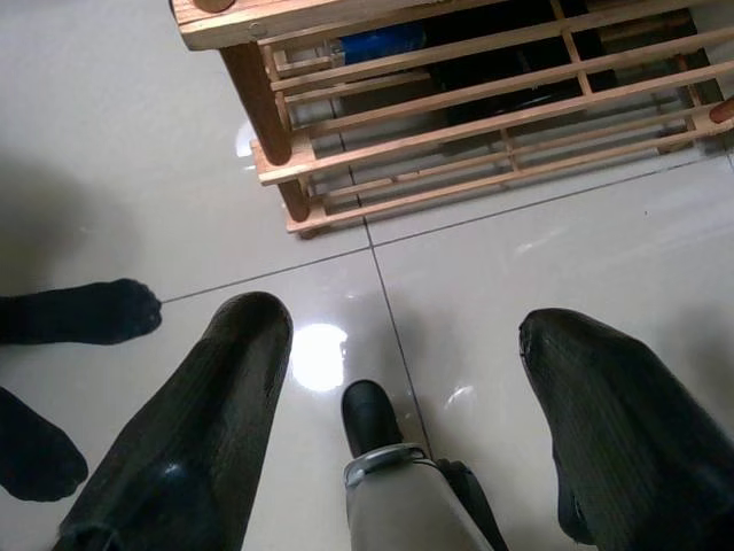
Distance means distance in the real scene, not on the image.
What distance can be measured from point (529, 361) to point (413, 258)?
0.583m

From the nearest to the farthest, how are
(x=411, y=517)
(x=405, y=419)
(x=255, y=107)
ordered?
(x=411, y=517) → (x=255, y=107) → (x=405, y=419)

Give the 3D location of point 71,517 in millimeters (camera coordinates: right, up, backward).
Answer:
(-41, -33, -64)

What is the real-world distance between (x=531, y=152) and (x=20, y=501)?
835 mm

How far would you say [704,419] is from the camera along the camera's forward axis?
6.1 centimetres

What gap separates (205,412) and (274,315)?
0.110 feet

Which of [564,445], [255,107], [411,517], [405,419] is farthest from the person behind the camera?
[405,419]

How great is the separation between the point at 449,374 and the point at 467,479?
369 mm

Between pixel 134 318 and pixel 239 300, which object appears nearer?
pixel 239 300

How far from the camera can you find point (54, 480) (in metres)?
0.593

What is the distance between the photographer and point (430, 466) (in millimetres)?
300

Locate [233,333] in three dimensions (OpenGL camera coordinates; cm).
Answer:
(-2.3, -1.0, -7.9)

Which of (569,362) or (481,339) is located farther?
(481,339)

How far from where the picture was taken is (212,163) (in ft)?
2.270

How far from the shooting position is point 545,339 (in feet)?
0.302

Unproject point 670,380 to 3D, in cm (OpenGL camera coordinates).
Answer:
(4.4, -1.5, -6.8)

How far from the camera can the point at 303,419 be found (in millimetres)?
646

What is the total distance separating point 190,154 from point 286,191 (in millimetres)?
241

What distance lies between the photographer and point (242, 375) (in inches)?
2.83

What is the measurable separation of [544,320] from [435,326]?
580 millimetres

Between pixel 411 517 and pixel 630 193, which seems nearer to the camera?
pixel 411 517

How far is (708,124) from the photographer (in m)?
0.683

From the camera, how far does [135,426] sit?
64mm
